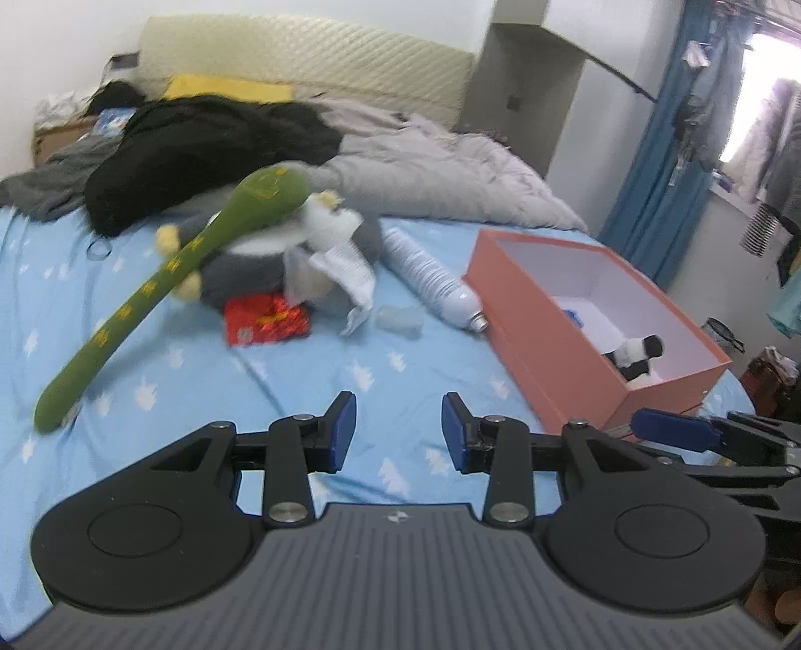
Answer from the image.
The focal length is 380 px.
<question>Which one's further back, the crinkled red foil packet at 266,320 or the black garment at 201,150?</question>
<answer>The black garment.</answer>
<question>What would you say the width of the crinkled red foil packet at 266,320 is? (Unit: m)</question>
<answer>0.057 metres wide.</answer>
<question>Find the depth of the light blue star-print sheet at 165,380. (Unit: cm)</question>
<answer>32.7 centimetres or so.</answer>
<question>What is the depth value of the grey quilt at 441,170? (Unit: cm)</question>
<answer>About 80.9 centimetres.</answer>
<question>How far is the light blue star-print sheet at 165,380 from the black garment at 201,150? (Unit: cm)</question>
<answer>Roughly 40.9 centimetres.</answer>
